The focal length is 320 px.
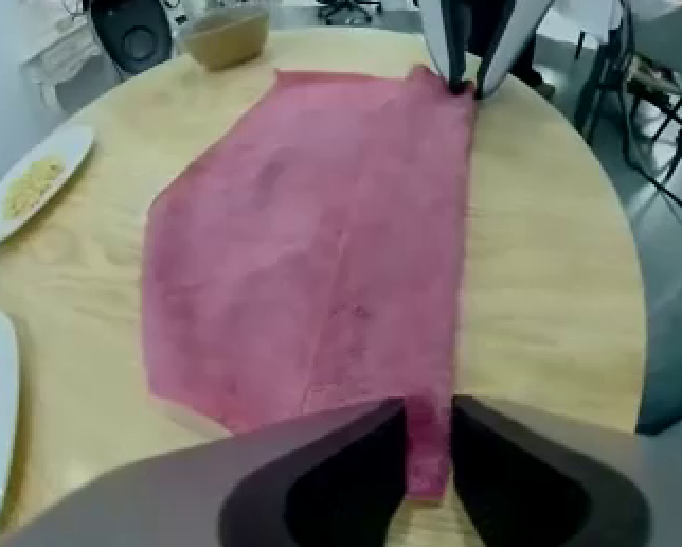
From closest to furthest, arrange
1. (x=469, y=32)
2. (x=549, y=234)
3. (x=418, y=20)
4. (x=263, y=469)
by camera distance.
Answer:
1. (x=263, y=469)
2. (x=549, y=234)
3. (x=469, y=32)
4. (x=418, y=20)

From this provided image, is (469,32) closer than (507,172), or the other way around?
(507,172)

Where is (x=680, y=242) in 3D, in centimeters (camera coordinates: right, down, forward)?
(129.7, -9.3, 79.1)

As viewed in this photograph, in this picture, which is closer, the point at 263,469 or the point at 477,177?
the point at 263,469

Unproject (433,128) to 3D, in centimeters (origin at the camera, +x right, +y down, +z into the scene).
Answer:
(6.0, -10.0, 19.8)

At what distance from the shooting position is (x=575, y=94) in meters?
1.365

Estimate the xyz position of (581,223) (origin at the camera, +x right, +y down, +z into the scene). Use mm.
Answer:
(130, -26, 141)

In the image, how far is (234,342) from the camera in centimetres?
14.2

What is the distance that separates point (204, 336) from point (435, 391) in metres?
0.104

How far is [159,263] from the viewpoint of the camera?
174 millimetres

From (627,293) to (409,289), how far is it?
109 mm

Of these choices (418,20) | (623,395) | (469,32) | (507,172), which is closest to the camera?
(623,395)

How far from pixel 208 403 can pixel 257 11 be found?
41.1 cm

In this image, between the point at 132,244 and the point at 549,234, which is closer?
the point at 549,234

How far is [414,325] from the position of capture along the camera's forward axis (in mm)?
130

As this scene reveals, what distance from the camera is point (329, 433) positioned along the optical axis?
0.082 metres

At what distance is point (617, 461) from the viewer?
0.141 feet

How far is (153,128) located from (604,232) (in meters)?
0.365

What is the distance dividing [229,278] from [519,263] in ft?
0.465

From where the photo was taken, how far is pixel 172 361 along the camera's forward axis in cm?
14.3

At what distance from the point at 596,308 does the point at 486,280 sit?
55 millimetres

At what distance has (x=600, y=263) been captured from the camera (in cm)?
12.6

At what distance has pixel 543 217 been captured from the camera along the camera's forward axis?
0.148 m
